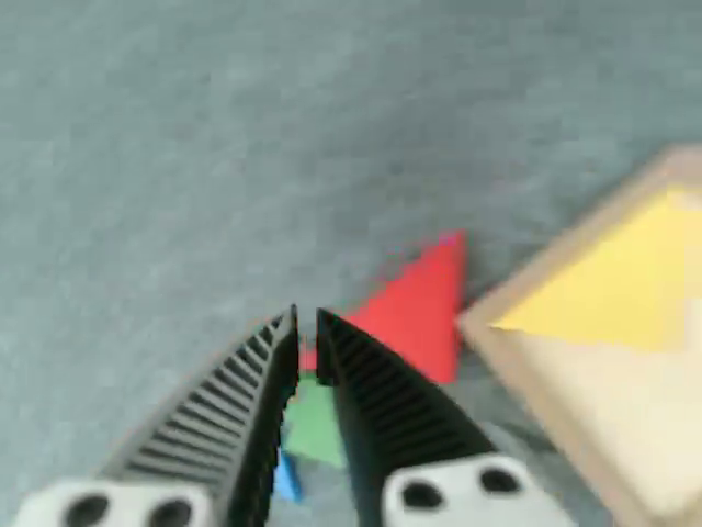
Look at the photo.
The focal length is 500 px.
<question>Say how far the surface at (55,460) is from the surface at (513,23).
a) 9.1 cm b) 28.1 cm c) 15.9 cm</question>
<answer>b)</answer>
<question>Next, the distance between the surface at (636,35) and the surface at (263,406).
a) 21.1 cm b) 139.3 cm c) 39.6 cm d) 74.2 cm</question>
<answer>a)</answer>
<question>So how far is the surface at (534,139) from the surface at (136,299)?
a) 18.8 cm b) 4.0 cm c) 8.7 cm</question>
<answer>a)</answer>
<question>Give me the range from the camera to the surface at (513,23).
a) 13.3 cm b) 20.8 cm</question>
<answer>b)</answer>
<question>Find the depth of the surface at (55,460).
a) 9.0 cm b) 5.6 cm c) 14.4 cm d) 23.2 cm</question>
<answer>d)</answer>
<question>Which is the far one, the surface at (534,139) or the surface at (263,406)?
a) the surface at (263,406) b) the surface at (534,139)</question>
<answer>b)</answer>
